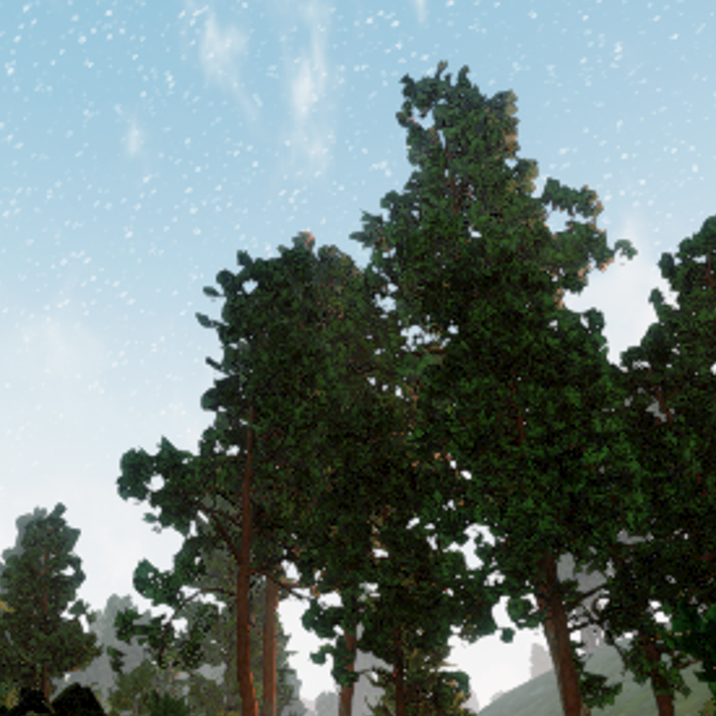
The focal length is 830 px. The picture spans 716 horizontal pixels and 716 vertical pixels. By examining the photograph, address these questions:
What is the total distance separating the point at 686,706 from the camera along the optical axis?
73.9 metres

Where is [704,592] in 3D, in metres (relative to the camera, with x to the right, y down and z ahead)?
(13.08, 9.22, 34.57)

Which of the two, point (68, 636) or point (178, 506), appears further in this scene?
point (68, 636)

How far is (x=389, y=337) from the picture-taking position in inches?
2384

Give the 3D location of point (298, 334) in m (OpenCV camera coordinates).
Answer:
(-3.78, -1.26, 48.81)

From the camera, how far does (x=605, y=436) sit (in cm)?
3506

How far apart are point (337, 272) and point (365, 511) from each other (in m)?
33.1

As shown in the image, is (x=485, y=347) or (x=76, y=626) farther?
(x=76, y=626)

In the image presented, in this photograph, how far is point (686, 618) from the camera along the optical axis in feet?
45.1

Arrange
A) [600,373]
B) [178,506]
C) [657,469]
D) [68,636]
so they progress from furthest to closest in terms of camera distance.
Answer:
1. [68,636]
2. [178,506]
3. [600,373]
4. [657,469]

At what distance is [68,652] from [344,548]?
20467mm

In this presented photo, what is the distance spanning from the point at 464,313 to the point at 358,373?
24327 mm

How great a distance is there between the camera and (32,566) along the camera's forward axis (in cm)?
5200

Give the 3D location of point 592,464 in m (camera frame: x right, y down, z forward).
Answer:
(8.72, 4.22, 33.84)

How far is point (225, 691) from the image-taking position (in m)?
77.5

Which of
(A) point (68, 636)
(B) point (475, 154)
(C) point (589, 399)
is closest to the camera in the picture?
(C) point (589, 399)

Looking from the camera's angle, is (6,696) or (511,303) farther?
(6,696)

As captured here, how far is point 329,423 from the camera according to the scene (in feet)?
141

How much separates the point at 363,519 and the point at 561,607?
347 inches

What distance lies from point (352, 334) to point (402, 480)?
22.5 metres

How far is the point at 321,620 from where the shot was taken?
3618cm

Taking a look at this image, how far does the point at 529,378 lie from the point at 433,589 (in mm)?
10154

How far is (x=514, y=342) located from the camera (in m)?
36.5
